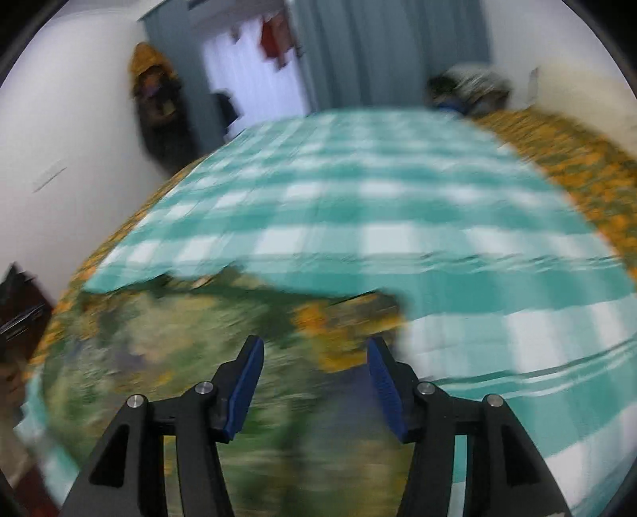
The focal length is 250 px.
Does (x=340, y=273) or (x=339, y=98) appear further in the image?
(x=339, y=98)

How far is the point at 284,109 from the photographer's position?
302.2cm

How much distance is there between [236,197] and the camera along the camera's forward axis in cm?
55.6

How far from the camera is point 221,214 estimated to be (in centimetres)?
50.7

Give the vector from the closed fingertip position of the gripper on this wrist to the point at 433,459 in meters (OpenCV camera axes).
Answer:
(0.030, 0.012, -0.085)

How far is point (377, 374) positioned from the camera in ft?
0.321

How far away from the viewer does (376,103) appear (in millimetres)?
1663

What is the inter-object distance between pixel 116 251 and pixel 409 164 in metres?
0.845

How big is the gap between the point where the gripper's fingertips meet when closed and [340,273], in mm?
198

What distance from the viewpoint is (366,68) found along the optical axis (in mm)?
1466

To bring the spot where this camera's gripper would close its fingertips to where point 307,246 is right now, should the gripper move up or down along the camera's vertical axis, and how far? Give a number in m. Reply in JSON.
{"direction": "up", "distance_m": 0.078}

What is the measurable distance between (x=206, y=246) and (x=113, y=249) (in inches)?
15.87

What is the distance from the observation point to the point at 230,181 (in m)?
0.659

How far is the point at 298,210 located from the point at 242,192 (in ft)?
0.696

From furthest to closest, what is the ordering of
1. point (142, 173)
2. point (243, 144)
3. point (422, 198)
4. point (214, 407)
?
point (142, 173) > point (243, 144) > point (422, 198) > point (214, 407)

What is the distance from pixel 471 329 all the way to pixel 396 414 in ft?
0.691

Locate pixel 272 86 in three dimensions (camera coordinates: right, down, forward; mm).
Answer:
(-616, -2770, 2795)

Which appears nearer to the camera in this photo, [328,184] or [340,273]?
[340,273]

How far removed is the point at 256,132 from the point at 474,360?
1.423 metres

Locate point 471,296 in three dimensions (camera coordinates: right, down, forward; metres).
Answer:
(0.192, 0.027, 0.255)

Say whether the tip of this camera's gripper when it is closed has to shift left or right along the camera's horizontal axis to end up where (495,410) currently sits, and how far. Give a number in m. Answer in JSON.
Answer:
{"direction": "right", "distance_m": 0.060}

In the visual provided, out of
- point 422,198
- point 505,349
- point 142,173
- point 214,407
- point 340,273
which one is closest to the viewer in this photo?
point 214,407

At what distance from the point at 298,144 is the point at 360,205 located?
0.571 metres

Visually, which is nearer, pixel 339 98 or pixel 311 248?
pixel 311 248

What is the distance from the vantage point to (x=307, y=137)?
35.56 inches

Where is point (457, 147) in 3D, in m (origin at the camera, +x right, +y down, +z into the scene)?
(0.486, -0.431, 0.647)

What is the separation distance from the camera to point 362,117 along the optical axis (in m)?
1.083
